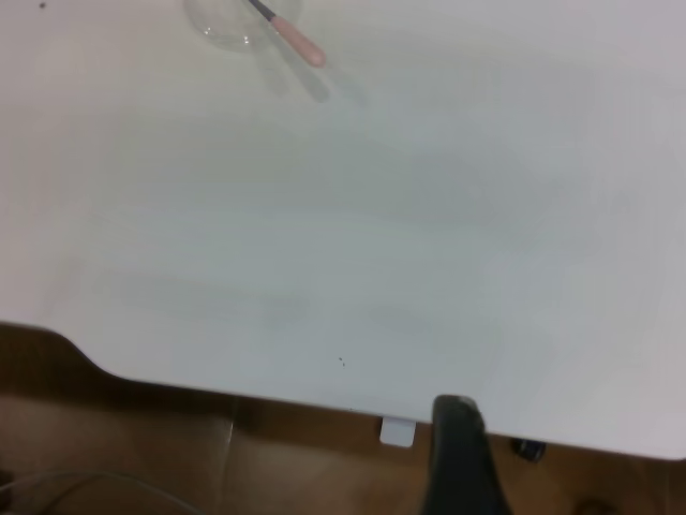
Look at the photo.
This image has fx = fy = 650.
Query: Determine the distance from point (229, 386) to point (26, 430). (Unit: mm) Number only.
Result: 874
Query: Distance of point (26, 430) from camera < 600 mm?
Result: No.
Query: Point (229, 386) is it farther from camera than point (598, 476)?
Result: No.
Query: Which sits further from the lens, point (271, 181) or point (131, 417)?
Result: point (131, 417)
